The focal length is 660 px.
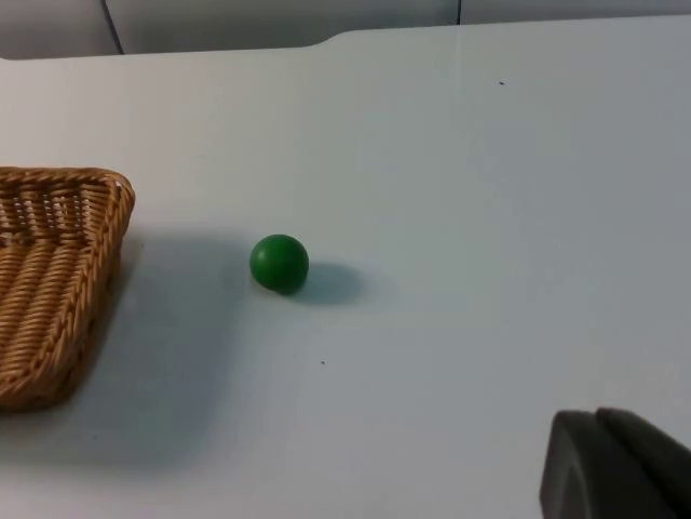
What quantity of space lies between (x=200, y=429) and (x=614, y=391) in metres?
0.269

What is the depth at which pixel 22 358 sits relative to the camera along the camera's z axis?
0.447 metres

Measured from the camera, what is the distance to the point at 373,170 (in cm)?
59.0

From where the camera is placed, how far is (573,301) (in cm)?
47.9

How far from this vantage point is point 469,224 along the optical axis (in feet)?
1.765

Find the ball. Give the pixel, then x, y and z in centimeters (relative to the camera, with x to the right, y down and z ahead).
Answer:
[280, 262], at (-4.6, -1.2, 47.5)

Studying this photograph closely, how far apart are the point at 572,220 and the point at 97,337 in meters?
0.378

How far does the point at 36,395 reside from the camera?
1.343 feet

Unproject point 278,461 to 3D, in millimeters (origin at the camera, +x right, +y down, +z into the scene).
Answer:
(-41, 114, 411)

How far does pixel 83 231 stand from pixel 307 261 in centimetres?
18.1

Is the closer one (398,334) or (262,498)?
(262,498)

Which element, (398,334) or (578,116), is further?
(578,116)

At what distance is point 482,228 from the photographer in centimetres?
53.3

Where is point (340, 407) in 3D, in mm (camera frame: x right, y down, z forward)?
(-2, 85, 433)

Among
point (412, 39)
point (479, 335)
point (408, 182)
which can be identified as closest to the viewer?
point (479, 335)

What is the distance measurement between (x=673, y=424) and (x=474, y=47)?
0.458m

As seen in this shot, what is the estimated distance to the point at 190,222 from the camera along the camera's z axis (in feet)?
1.832

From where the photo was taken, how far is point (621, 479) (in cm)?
9.3
